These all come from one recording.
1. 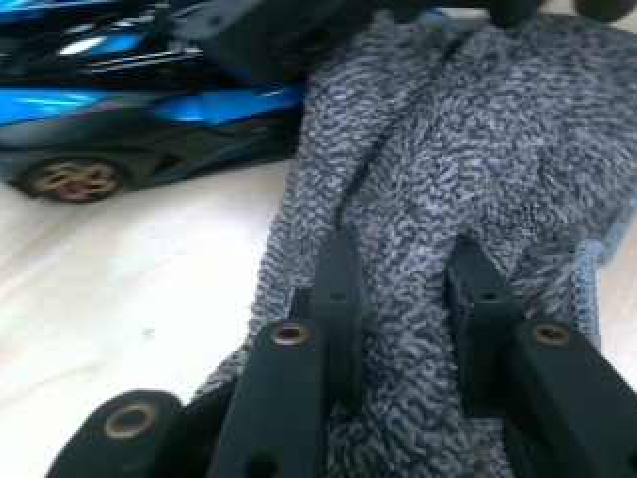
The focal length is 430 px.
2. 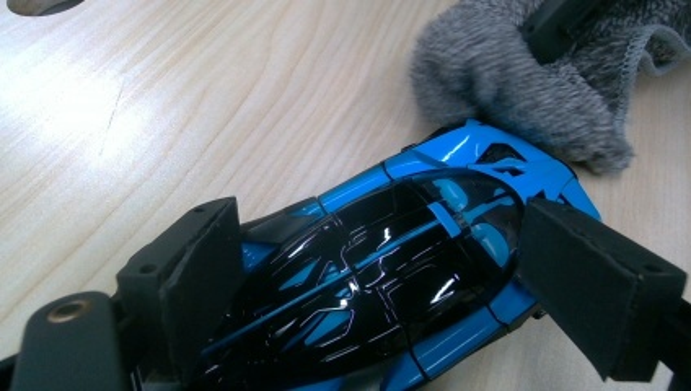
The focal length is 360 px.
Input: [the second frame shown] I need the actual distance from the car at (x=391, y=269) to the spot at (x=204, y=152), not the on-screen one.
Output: 104 mm
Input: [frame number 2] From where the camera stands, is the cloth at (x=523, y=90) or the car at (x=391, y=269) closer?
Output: the car
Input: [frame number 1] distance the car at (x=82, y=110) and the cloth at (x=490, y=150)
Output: 94 mm
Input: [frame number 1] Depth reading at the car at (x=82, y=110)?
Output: 105 mm
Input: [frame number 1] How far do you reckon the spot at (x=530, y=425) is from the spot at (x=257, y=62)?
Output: 91 mm
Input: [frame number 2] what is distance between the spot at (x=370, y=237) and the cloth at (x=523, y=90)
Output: 91 mm
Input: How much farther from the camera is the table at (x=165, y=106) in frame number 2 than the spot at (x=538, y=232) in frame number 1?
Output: 74 mm
